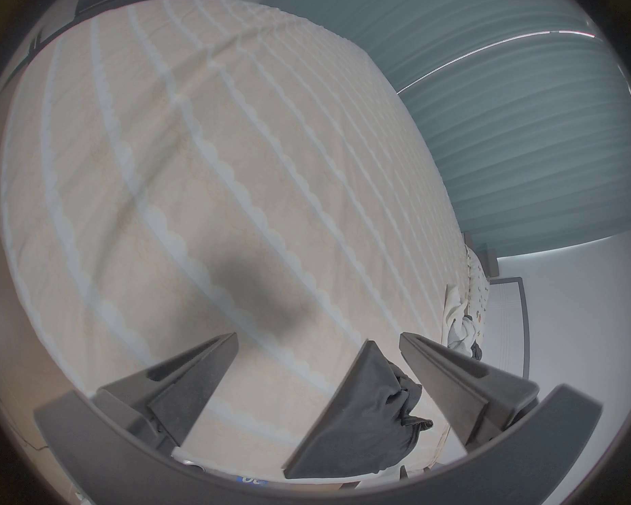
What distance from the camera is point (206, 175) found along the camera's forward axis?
139mm

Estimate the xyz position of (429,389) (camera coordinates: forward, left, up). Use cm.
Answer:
(6.1, -5.3, -6.4)

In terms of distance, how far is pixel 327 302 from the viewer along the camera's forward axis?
20.7cm

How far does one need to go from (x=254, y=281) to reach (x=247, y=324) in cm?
4.0

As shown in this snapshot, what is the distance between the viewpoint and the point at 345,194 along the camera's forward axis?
0.26m

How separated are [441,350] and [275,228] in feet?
0.55

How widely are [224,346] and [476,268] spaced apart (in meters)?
1.49

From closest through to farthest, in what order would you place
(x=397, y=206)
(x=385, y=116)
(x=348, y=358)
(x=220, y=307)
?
(x=220, y=307), (x=348, y=358), (x=397, y=206), (x=385, y=116)

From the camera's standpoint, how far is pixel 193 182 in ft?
0.43

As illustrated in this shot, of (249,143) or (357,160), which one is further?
(357,160)

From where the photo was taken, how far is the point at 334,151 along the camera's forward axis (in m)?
0.26

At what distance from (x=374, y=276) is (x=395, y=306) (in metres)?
0.09

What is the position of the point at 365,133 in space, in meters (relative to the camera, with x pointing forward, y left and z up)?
(0.341, -0.113, 0.267)

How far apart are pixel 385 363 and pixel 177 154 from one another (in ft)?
1.24

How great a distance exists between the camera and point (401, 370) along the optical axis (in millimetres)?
279

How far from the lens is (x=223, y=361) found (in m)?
0.07

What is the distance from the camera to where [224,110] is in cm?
15.2

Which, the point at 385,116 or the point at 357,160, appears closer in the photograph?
the point at 357,160

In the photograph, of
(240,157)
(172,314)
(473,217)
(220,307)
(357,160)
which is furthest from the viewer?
(473,217)

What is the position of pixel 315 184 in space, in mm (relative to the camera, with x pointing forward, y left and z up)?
(223, 0, 90)

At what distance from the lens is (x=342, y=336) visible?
0.22m

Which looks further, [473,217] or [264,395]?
[473,217]

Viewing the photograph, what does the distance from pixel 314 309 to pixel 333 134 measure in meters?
0.28
